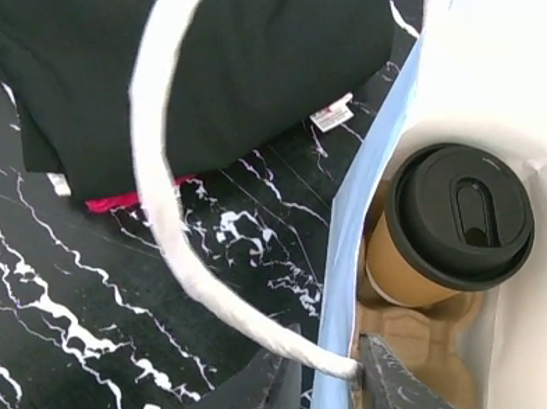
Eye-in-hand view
In the direction the gripper is pointing, how far off is the black cloth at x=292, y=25? Answer in a sentence. Answer: The remaining forward travel before the fingers are even with the black cloth is 29.3 cm.
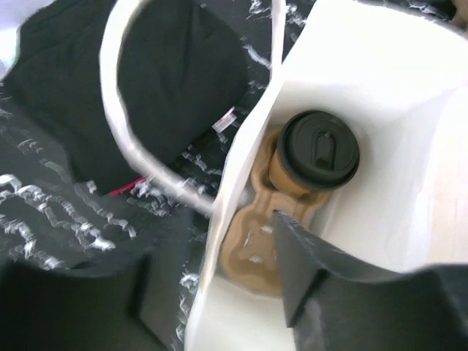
In the direction the gripper is pointing, how far off is the black cloth at x=183, y=71? Answer in a sentence. Answer: The remaining forward travel before the fingers are even with the black cloth at x=183, y=71 is 26.4 cm.
